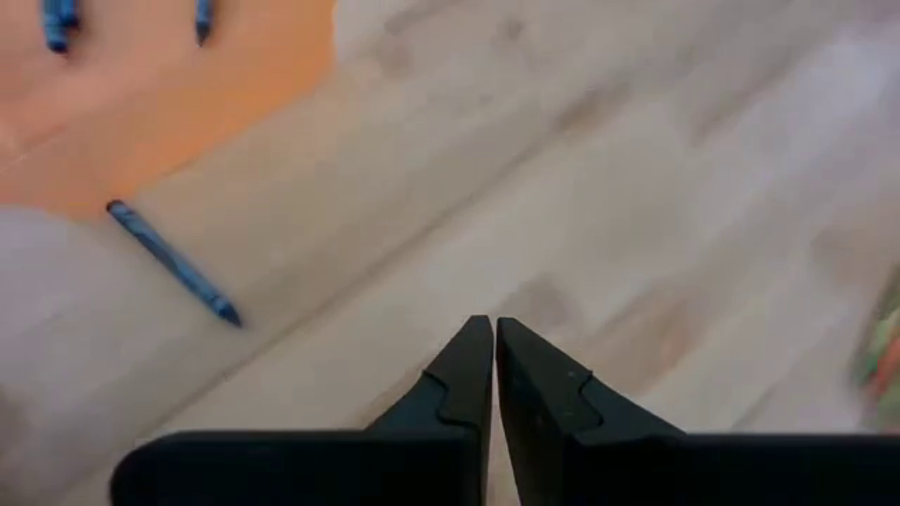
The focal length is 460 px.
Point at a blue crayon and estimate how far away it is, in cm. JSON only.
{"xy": [120, 211], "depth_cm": 23.3}
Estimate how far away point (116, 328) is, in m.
0.224
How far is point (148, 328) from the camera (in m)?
0.226
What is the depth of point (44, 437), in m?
0.211
